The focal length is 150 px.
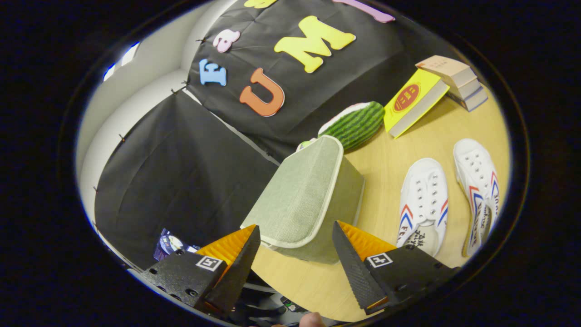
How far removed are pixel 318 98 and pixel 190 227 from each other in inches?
52.36

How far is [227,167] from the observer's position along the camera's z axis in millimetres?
1055

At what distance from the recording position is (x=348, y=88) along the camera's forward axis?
582mm

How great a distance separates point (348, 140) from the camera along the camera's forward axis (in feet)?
1.611

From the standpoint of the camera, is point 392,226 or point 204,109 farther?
point 204,109

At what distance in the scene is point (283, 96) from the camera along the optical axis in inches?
30.46

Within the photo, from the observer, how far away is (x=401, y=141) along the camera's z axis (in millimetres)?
343

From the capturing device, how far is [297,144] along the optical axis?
1.009 m

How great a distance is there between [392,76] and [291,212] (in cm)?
73.7

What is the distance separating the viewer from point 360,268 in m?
0.064

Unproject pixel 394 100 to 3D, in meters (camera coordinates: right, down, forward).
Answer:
(0.347, -0.278, 0.385)

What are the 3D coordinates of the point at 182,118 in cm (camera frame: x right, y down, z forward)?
(-102.7, -52.5, 98.1)

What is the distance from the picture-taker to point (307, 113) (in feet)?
2.616

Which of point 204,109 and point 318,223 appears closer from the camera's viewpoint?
point 318,223

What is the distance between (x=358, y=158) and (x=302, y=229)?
1.215 feet

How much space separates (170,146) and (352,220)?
1362 mm

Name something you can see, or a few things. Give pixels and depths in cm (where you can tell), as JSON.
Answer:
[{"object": "grey-green fabric storage box", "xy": [305, 200], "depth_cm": 23.3}, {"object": "light wooden table", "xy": [390, 159], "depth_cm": 34.4}, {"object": "yellow book", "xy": [415, 102]}, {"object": "striped green watermelon slice", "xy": [358, 123], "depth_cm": 43.5}]

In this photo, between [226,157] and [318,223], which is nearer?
[318,223]
